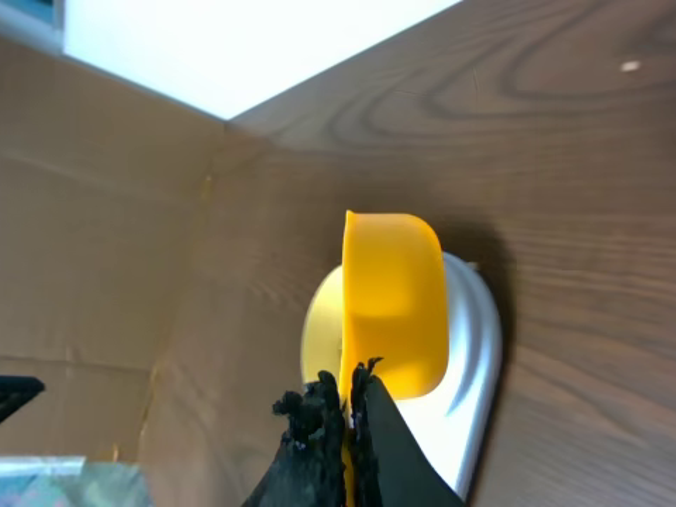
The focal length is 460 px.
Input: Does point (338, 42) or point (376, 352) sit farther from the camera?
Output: point (338, 42)
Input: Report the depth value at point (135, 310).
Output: 1006 millimetres
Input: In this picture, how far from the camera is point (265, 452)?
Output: 560 millimetres
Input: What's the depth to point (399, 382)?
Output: 131 millimetres
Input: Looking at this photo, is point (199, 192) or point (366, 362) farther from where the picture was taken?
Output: point (199, 192)
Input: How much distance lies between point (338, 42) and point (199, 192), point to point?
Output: 574 millimetres
